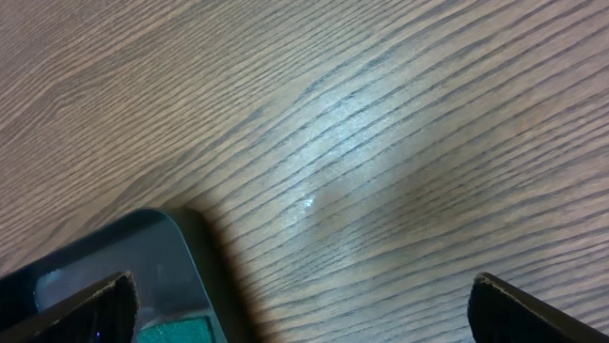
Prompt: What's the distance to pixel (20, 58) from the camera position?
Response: The depth is 10.9 in.

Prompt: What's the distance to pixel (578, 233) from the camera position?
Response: The depth is 7.8 in.

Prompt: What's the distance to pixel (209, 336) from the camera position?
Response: The depth is 9.6 in.

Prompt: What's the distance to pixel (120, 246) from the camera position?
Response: The depth is 10.4 in.

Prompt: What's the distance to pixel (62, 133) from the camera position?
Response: The depth is 10.7 in.

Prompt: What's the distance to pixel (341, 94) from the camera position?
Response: The depth is 8.7 in.

